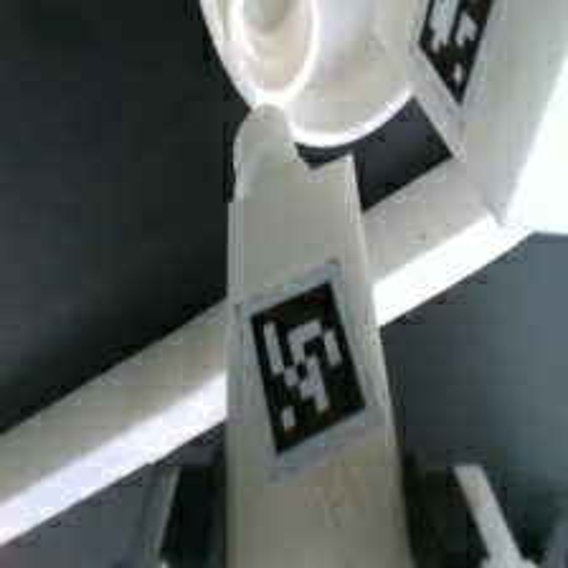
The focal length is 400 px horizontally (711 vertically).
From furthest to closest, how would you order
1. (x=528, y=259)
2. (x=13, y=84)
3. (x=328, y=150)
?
(x=528, y=259)
(x=328, y=150)
(x=13, y=84)

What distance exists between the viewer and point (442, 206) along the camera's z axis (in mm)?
205

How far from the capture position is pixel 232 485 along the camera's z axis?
0.249 ft

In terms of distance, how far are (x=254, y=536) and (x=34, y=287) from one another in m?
0.183

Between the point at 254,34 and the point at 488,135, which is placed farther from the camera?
the point at 254,34

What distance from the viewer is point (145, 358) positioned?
0.761 ft

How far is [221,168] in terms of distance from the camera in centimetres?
19.4

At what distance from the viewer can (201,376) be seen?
0.705 ft

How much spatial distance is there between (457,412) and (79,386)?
273mm

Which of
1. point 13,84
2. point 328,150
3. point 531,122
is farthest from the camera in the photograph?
point 328,150

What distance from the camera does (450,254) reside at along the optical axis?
7.83 inches

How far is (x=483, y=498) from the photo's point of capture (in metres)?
0.073

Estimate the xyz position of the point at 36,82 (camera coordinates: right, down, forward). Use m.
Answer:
(-0.102, -0.045, 0.163)

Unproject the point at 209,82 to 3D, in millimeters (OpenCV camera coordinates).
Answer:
(-34, -48, 175)

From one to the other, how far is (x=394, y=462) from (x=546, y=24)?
0.069m

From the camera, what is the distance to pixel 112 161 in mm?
183

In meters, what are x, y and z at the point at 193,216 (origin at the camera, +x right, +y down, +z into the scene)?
(-0.048, -0.018, 0.203)

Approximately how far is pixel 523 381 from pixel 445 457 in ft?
0.236

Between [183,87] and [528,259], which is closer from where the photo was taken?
[183,87]

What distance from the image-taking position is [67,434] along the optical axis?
0.750 ft

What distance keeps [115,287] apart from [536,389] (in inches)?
12.53

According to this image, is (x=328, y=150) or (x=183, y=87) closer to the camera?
(x=183, y=87)

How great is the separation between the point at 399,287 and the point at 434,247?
0.020m
